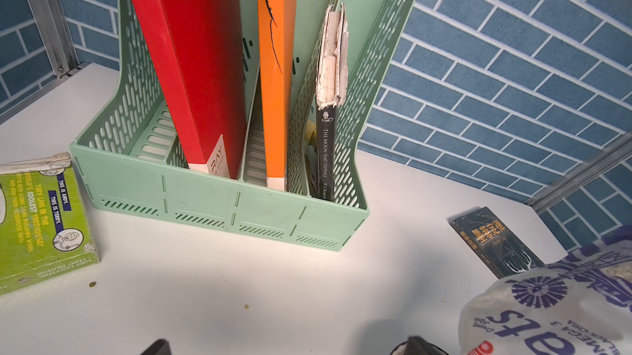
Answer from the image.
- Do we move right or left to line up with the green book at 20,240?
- left
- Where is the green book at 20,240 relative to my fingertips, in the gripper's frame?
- 9.8 in to the left, 1.6 in down and 4.9 in forward
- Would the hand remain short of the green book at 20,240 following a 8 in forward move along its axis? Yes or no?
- no
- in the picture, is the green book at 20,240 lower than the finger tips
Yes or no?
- no
